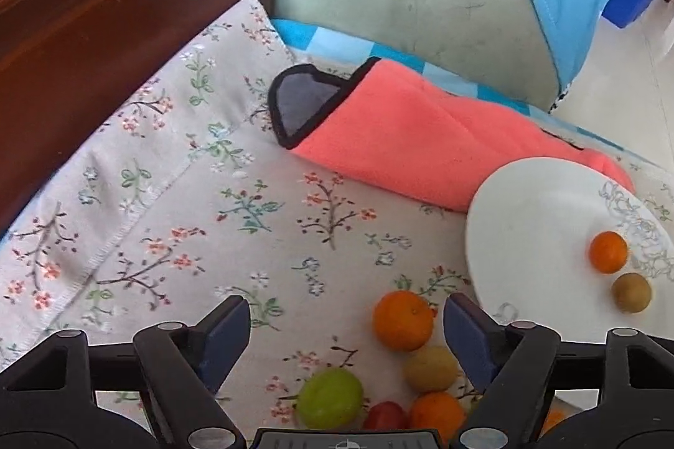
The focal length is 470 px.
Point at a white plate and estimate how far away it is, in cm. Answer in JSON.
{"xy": [533, 221], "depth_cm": 31.7}
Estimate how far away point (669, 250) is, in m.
0.315
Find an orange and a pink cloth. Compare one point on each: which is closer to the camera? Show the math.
Orange: at (402, 316), depth ≈ 23.5 cm
Pink cloth: at (405, 137), depth ≈ 32.0 cm
Depths: 23.5 < 32.0
Answer: orange
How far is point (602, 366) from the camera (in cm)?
8.0
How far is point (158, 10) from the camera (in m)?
0.282
